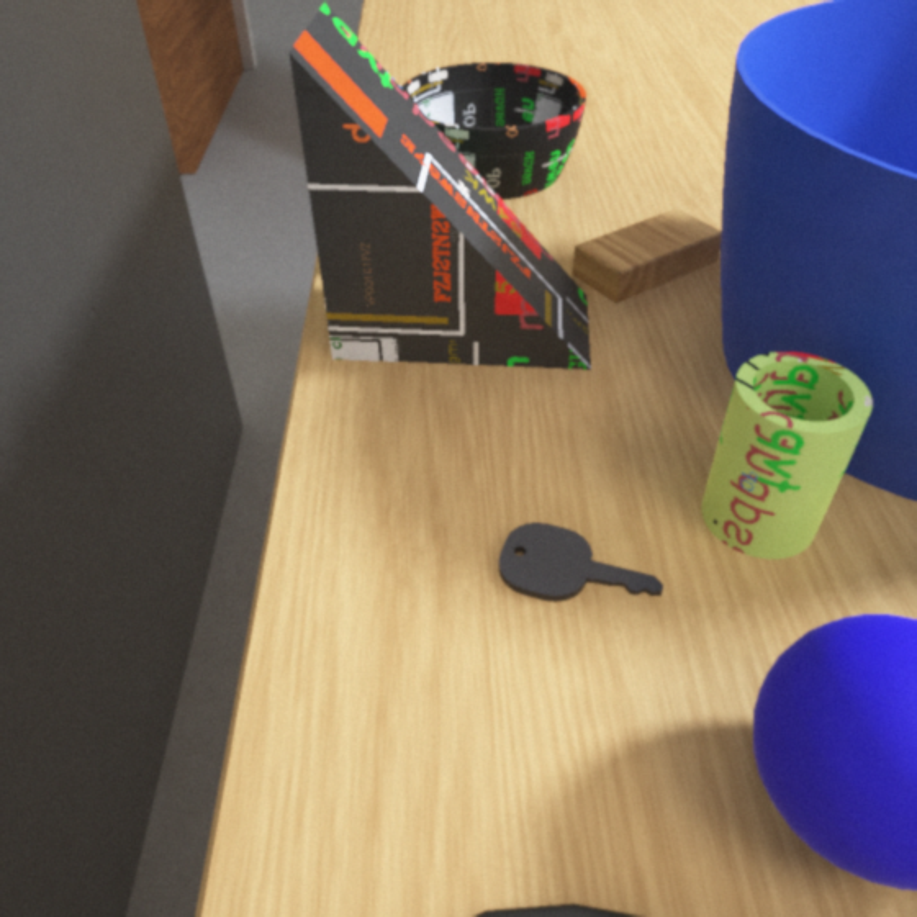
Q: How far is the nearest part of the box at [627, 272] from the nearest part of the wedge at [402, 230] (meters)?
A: 0.005 m
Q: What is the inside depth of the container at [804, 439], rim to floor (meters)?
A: 0.047 m
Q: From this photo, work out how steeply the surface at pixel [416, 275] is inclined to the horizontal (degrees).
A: 90°
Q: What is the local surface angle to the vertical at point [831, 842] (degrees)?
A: 3°
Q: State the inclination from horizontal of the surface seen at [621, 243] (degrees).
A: 0°
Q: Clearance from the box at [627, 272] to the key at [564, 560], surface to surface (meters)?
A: 0.139 m
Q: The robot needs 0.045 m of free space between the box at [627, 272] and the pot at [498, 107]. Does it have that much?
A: Yes
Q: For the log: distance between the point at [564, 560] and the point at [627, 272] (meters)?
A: 0.156 m
